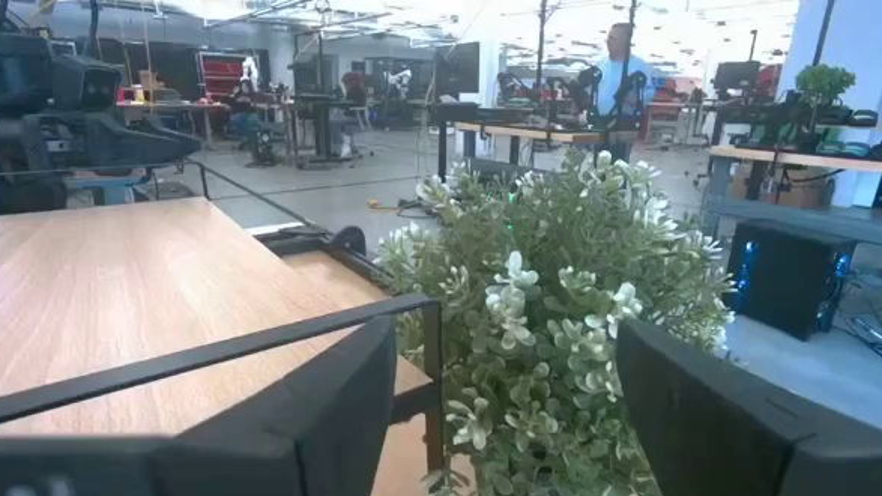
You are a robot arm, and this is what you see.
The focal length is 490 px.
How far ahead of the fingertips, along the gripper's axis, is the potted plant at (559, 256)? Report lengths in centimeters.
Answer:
Approximately 9.9 cm.
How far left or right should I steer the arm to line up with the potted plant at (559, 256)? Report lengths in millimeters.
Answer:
Estimate: 32 mm right.
